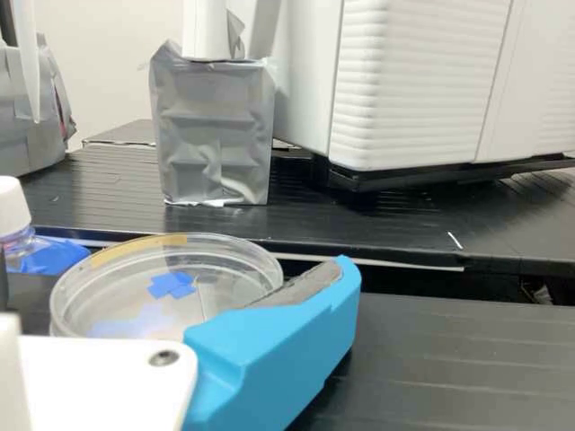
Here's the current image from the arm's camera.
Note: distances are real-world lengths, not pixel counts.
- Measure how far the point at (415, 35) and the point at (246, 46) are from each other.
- Around 8.5 inches
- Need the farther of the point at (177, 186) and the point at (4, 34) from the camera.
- The point at (4, 34)
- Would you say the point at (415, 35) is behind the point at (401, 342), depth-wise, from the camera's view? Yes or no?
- Yes
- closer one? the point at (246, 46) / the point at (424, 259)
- The point at (424, 259)
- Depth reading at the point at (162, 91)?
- Around 11.6 inches
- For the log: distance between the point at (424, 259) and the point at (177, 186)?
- Around 7.9 inches
